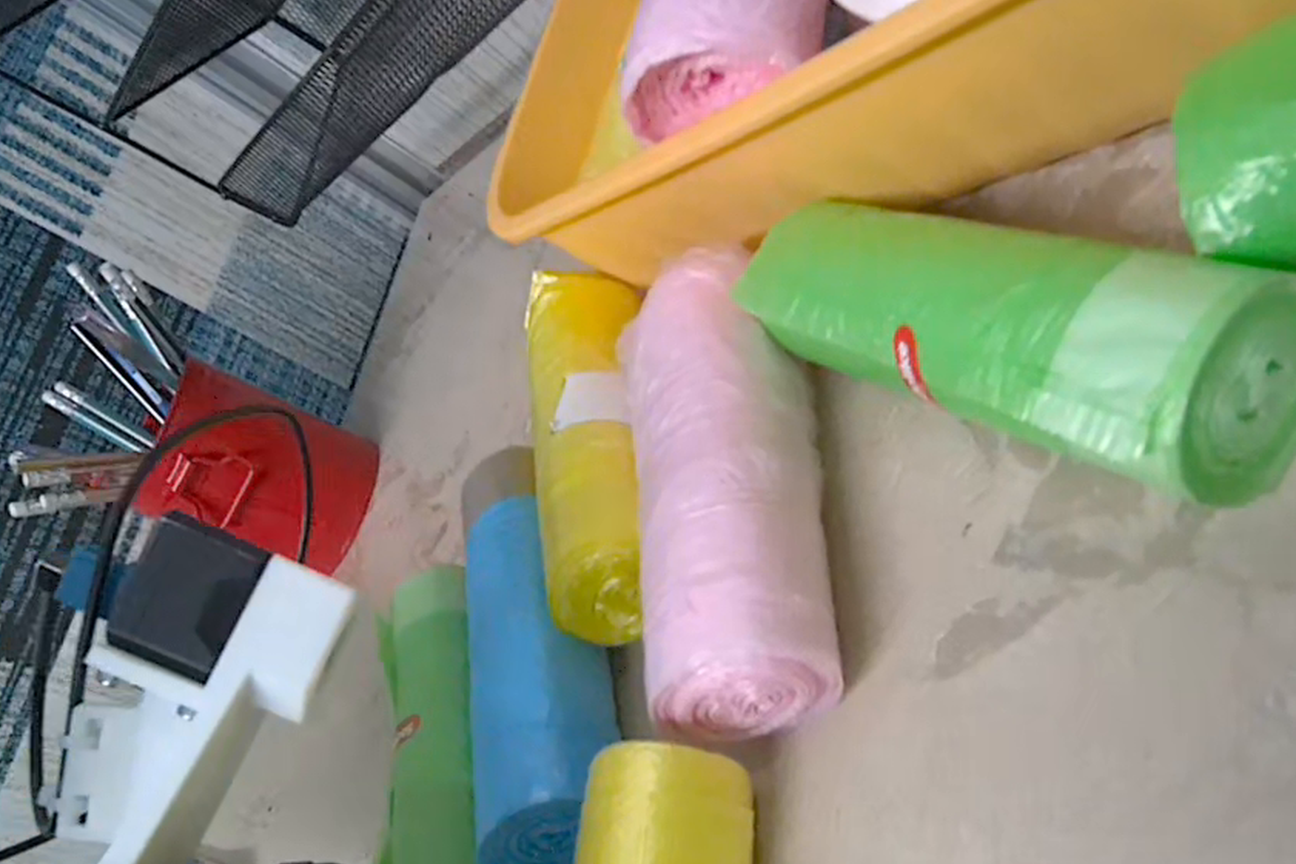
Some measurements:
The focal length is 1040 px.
A person faces the camera. To push the green roll at pixel column 1145, row 361 toward the pink roll at pixel column 745, row 642, which way should they slide it, their right or left?
Right.
Which object has less sideways clearance from the picture's left border, the pink roll at pixel column 745, row 642 or the green roll at pixel column 1145, row 361?
The pink roll.
